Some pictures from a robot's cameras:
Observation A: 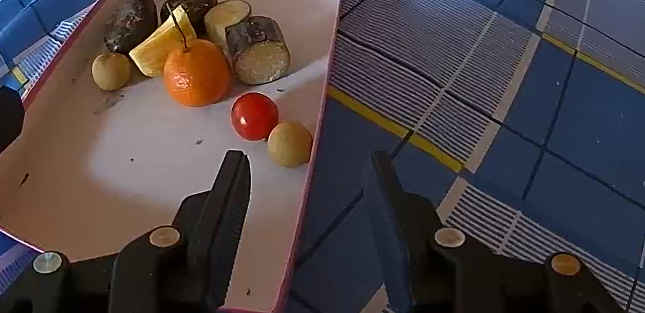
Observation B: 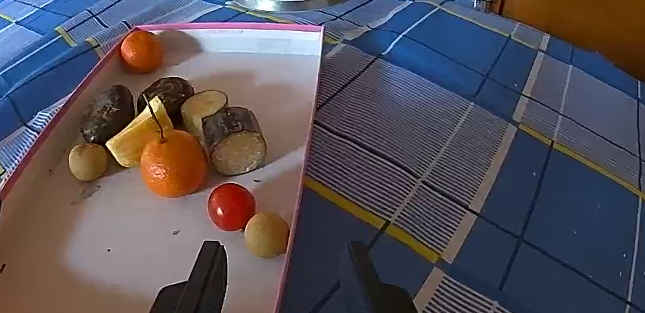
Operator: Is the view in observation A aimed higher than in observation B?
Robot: no
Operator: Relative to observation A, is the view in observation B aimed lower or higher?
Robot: higher
